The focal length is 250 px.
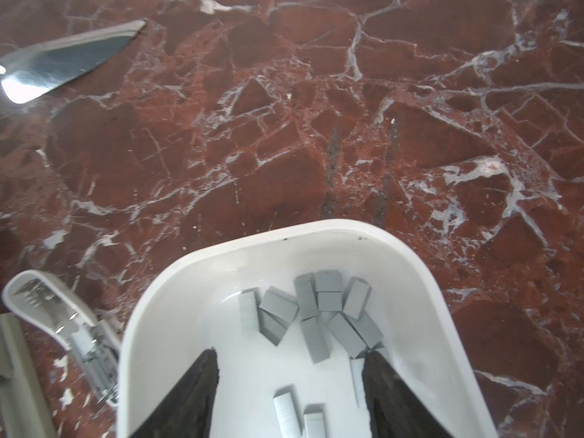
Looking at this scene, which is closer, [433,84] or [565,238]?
[565,238]

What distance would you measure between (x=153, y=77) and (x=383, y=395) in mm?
331

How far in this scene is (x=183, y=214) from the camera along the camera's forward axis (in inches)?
8.56

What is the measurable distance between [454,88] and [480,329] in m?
0.20

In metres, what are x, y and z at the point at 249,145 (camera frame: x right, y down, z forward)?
(-0.041, -0.066, 0.235)

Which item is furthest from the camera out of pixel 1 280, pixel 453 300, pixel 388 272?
pixel 1 280

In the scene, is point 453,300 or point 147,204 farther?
point 147,204

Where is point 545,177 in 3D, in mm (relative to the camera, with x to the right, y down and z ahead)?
(205, -32, 205)

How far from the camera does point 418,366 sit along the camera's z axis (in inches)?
5.92

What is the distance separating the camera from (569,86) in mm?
229

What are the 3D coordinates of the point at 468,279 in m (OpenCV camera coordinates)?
(0.129, 0.042, 0.184)

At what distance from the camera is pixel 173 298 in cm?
14.4

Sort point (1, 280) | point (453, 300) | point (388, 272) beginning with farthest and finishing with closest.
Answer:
point (1, 280)
point (453, 300)
point (388, 272)

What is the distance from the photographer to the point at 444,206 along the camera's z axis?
0.20 m

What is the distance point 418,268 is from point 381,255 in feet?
0.08

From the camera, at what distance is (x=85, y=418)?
17.4 centimetres

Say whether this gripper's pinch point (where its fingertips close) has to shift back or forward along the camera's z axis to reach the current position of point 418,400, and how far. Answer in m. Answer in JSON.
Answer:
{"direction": "back", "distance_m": 0.027}

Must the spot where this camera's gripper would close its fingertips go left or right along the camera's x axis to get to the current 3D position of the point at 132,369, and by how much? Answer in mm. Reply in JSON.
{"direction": "left", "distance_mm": 77}

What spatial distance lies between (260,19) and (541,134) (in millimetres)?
299

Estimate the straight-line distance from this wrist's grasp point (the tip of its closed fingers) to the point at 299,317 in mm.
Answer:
88

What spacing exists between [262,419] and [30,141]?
340mm

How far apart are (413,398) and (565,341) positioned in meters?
0.18

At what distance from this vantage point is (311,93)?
0.811ft

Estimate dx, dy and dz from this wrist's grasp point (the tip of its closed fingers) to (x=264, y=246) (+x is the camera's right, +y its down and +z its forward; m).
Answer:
(-0.013, -0.036, 0.047)

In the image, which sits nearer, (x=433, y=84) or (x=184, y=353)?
(x=184, y=353)

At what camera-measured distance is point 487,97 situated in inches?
9.11

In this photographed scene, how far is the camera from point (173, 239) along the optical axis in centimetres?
21.1
